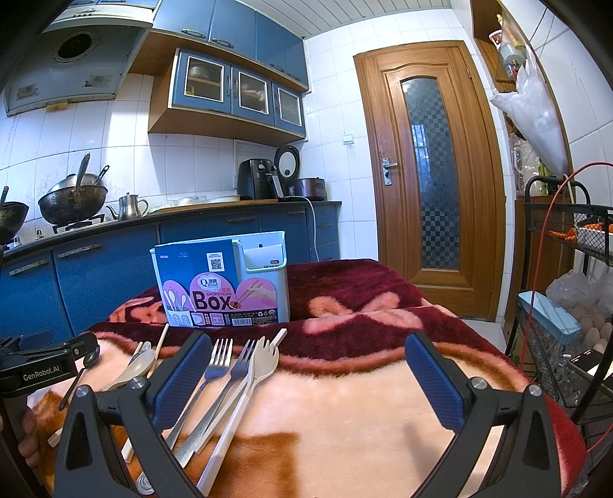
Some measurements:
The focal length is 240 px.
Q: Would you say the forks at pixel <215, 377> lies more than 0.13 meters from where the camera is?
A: yes
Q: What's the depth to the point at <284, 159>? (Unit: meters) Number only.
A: 1.552
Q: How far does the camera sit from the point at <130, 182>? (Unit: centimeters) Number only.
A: 89.1
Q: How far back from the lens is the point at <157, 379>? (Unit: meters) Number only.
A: 0.065
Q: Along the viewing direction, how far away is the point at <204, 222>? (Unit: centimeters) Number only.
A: 79.1
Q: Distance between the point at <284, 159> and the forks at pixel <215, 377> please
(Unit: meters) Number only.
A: 1.620
